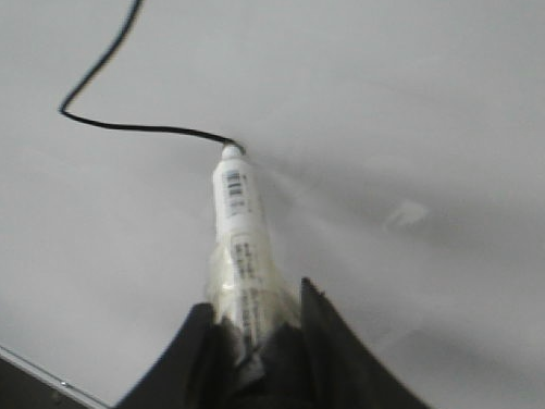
How far does the camera sit from the spot at pixel (323, 113)? I need it in centimetres. Just the number.
Answer:
17.3
How far does the camera sit from the spot at pixel (69, 262)? I need it in centimetres. Just the number.
Answer:
30.3
How far does the camera sit from the spot at pixel (194, 298)? I need it in centimetres. Just the number.
Answer:
26.7
How far does the camera sit from the spot at pixel (5, 225)? I need it in centimetres. Just the number.
Answer:
31.1
How far does the camera sit from the spot at pixel (109, 210)? I need it in centimetres. Just the number.
Answer:
25.7
How far does the camera sit from the spot at pixel (67, 76)? I need it in centimetres. Just the number.
Answer:
21.7
how far away is the spot at pixel (521, 173) from the camera in this shot
I need it in centimetres. Just the number.
Answer:
15.5
